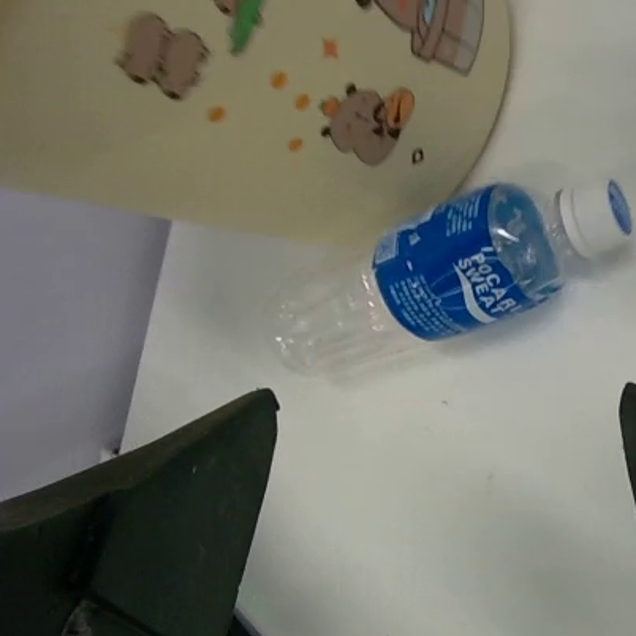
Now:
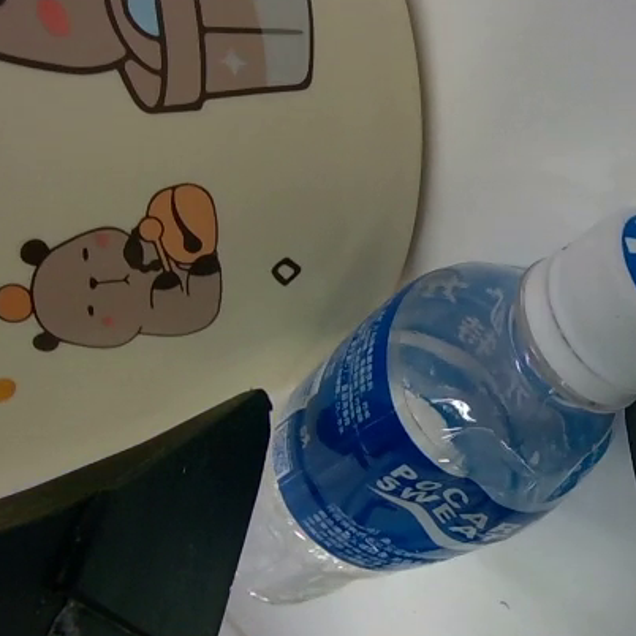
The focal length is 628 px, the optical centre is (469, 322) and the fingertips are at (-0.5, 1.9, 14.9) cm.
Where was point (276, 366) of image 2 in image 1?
[379, 210]
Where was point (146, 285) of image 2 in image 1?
[371, 128]
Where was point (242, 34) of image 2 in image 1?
[453, 39]
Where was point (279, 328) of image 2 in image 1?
[397, 186]
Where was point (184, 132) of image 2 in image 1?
[419, 68]
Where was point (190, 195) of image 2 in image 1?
[408, 96]
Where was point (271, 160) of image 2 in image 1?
[440, 99]
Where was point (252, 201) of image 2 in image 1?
[426, 114]
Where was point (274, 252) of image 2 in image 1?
[419, 144]
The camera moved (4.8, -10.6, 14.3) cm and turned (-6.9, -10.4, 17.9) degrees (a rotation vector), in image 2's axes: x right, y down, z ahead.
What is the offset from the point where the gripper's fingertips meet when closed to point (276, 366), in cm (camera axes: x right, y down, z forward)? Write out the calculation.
Match in image 1: (379, 210)
Lens distortion: small
Corrected for the turn = (379, 210) rotated by (6.9, 10.4, -17.9) degrees = (449, 149)
Shift in y = 149 - 366 = -217 px
Pixels from centre = 149 - 322 = -173 px
Depth = (focal length * move down - pixels from centre * move ahead) / shift = (628 * (-10.6) - (-173) * 14.3) / (-217) = (-6656.8 - (-2473.9)) / (-217) = -4182.9 / (-217) = 19.3 cm
Right of the camera = (x - centre x) * depth / focal length = (276 - 469) * 19.3 / 628 = -5.9 cm
Down from the camera = (y - centre y) * depth / focal length = (366 - 322) * 19.3 / 628 = 1.4 cm
Offset = (right, down, depth) - fingertips = (-5.9, 1.4, 19.3) - (-0.5, 1.9, 14.9) = (-5.4, -0.5, 4.4) cm
Between the fingers? no
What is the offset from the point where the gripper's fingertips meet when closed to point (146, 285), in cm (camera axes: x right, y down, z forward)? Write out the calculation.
Match in image 1: (371, 128)
Lens distortion: small
Corrected for the turn = (371, 128) rotated by (6.9, 10.4, -17.9) degrees = (415, 71)
Shift in x = 415 - 146 = 269 px
Pixels from centre = 415 - 469 = -54 px
Depth = (focal length * move right - pixels from centre * move ahead) / shift = (628 * 4.8 - (-54) * 14.3) / 269 = (3014.4 - (-772.2)) / 269 = 3786.6 / 269 = 14.1 cm
Right of the camera = (x - centre x) * depth / focal length = (146 - 469) * 14.1 / 628 = -7.3 cm
Down from the camera = (y - centre y) * depth / focal length = (285 - 322) * 14.1 / 628 = -0.8 cm
Offset = (right, down, depth) - fingertips = (-7.3, -0.8, 14.1) - (-0.5, 1.9, 14.9) = (-6.8, -2.7, -0.8) cm
Between the fingers? no
